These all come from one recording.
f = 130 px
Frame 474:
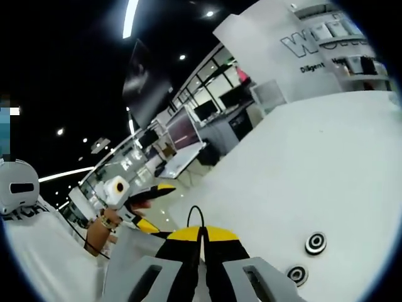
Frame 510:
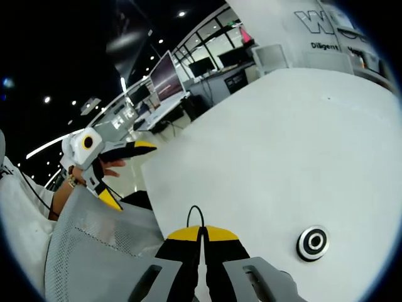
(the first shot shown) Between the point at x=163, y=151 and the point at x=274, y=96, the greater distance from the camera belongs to the point at x=163, y=151.
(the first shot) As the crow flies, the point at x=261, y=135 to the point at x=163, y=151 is 451.4 centimetres.
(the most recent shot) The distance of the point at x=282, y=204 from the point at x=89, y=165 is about 34.9 centimetres.
